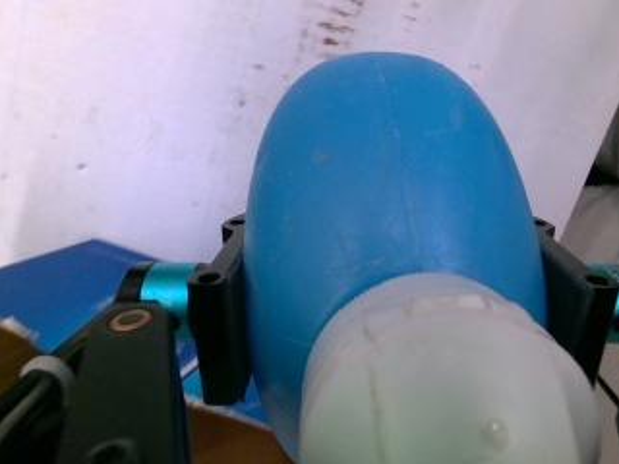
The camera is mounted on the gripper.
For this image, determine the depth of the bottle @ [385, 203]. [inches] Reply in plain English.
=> Depth: 3.0 inches.
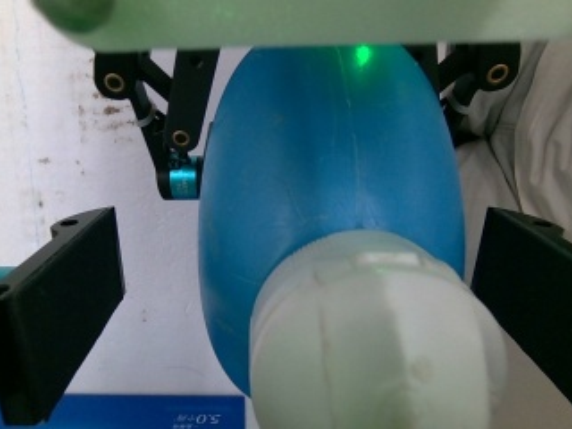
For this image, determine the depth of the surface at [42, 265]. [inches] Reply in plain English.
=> Depth: 2.6 inches.
